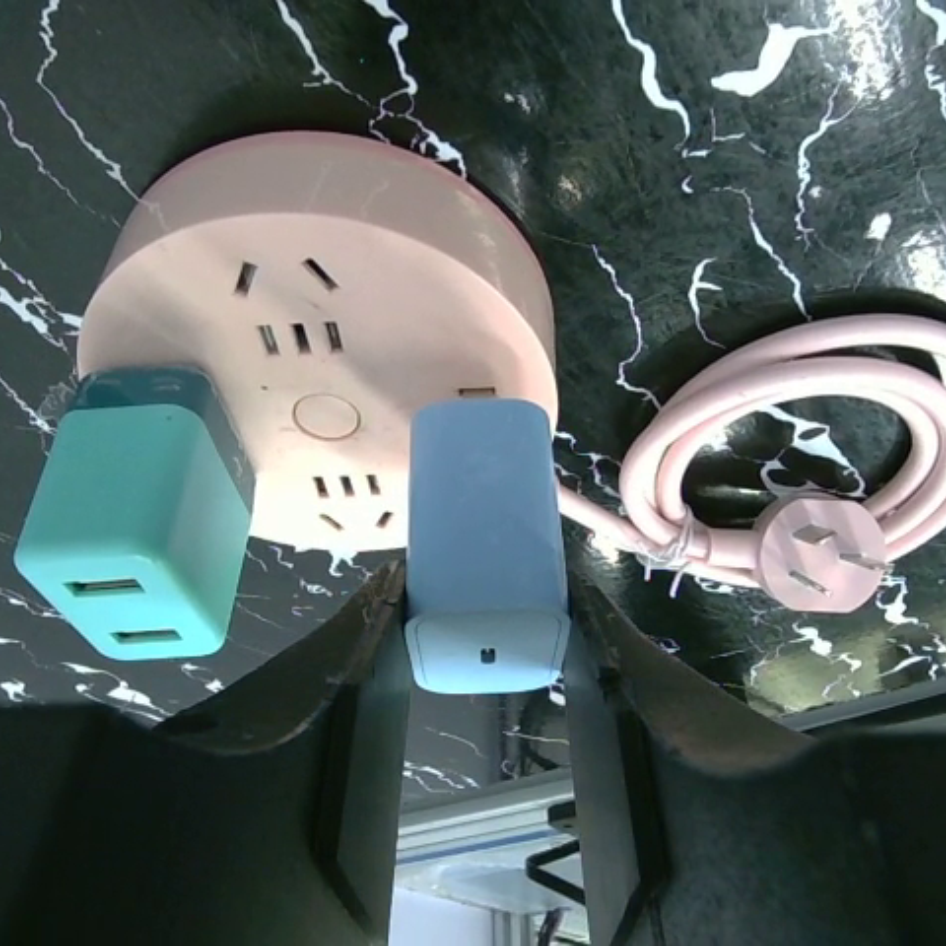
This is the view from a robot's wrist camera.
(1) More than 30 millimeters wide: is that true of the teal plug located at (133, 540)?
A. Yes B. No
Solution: A
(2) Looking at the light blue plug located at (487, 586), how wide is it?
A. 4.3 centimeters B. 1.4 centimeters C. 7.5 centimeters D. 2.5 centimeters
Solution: D
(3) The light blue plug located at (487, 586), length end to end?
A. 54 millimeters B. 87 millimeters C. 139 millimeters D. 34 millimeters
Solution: A
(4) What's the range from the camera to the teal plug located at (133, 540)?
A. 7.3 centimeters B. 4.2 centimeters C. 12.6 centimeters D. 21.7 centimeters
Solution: C
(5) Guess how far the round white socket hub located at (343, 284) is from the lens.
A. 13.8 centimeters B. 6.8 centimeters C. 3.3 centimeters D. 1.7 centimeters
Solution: A
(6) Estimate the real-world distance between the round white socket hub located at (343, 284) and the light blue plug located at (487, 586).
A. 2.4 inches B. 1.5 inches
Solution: A
